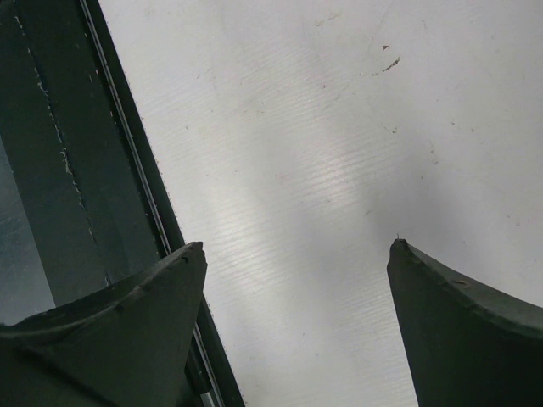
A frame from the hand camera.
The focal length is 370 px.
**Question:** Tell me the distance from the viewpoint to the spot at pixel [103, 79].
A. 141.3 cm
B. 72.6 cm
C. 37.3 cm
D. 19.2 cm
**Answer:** C

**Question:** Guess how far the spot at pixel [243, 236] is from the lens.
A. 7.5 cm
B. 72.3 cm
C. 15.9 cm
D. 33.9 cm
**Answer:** D

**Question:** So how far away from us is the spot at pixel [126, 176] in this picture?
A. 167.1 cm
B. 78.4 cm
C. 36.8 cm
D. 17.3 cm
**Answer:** C

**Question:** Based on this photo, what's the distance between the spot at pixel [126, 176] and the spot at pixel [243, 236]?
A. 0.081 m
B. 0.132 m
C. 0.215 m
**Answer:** B

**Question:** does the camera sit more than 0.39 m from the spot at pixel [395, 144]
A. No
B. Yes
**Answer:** A

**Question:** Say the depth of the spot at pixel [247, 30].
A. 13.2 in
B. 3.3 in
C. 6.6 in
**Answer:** A

